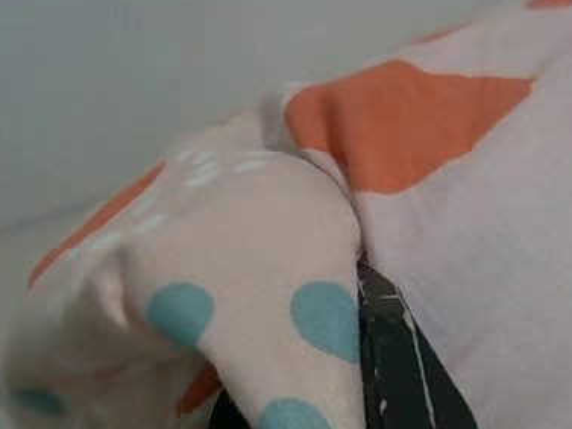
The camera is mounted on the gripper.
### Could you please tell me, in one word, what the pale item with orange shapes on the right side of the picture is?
Fabric

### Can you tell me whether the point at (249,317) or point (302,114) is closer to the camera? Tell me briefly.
I'd say the point at (249,317).

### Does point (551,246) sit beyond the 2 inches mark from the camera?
Yes

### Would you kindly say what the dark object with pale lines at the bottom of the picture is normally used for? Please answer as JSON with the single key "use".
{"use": "gripping and holding objects"}

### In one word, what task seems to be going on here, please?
Grasping

